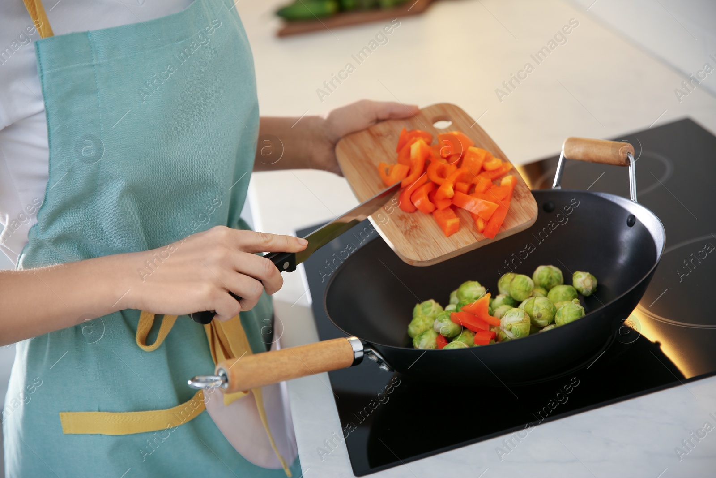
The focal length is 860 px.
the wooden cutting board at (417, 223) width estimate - 16 cm
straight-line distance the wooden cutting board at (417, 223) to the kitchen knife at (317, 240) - 13 cm
